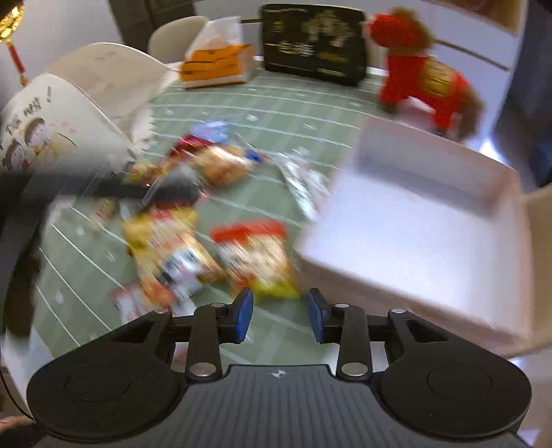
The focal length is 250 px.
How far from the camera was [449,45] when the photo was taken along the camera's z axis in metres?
0.602

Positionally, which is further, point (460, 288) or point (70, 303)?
point (70, 303)

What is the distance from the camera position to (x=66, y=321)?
0.226m

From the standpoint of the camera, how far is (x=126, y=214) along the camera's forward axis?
305mm

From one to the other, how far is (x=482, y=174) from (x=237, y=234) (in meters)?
0.293

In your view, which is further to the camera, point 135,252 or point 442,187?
point 442,187

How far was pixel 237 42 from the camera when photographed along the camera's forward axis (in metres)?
0.425

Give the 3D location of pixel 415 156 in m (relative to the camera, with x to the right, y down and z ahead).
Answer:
(0.171, -0.094, 0.281)

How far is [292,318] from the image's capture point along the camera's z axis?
0.715ft

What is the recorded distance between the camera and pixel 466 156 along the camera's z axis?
23.4 centimetres

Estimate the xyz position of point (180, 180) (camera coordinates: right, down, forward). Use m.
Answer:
(-0.123, -0.065, 0.302)

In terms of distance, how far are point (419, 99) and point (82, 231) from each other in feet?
1.820

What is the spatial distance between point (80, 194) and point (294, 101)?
404 millimetres

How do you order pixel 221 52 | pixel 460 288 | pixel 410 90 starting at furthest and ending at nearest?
pixel 221 52
pixel 410 90
pixel 460 288

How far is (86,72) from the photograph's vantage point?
411 mm

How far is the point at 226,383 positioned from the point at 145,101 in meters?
0.636

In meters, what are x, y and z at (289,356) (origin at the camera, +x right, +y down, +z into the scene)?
(0.009, 0.105, 0.199)

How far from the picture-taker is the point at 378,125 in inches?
11.02

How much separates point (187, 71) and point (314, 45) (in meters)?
0.274

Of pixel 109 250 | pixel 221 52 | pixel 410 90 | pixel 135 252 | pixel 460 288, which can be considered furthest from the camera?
pixel 221 52

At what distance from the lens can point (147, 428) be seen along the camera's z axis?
0.034 m

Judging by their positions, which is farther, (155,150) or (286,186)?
(155,150)

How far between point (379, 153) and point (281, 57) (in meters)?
0.338
